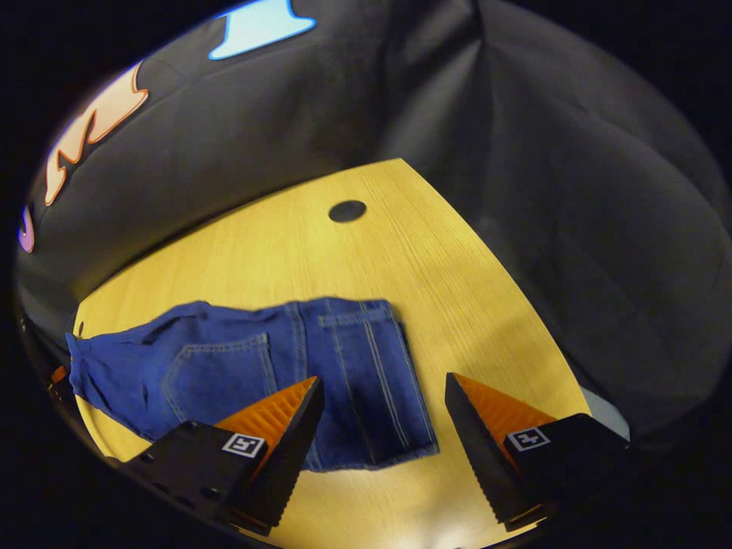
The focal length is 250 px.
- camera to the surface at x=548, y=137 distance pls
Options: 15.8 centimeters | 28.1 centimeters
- 28.1 centimeters
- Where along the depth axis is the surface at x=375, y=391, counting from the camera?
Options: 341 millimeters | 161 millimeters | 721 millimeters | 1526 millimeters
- 161 millimeters
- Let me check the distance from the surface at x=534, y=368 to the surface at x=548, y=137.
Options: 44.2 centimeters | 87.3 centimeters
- 44.2 centimeters
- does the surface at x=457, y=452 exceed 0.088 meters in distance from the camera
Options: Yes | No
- Yes
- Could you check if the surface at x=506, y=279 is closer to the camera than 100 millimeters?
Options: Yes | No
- No
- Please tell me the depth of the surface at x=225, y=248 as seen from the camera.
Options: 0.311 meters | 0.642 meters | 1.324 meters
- 0.311 meters
